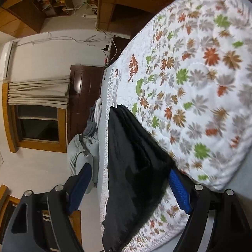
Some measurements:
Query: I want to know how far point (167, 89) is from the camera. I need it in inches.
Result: 4.2 in
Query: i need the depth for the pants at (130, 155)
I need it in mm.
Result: 141 mm
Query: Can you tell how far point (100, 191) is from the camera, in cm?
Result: 122.0 cm
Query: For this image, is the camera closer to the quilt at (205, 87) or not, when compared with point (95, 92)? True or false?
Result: True
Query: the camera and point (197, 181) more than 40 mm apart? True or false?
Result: True
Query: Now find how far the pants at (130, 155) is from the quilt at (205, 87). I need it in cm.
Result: 11.0 cm
